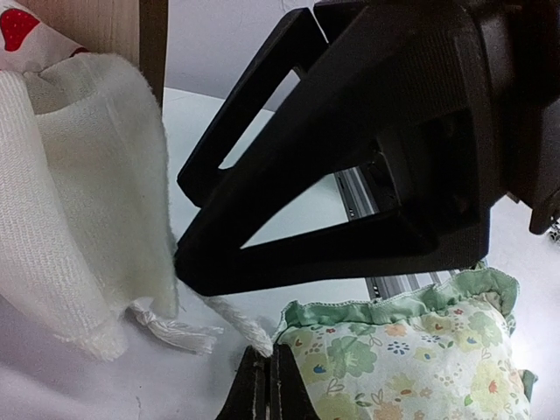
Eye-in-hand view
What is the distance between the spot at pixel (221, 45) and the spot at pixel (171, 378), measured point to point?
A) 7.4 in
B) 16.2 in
B)
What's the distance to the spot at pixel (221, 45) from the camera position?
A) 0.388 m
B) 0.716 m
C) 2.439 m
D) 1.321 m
A)
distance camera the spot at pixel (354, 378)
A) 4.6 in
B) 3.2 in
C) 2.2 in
A)
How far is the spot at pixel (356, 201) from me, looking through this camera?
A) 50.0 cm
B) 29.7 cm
B)
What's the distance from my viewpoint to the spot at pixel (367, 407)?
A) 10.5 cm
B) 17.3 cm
A)
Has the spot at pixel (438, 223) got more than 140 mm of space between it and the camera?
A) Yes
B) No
B)
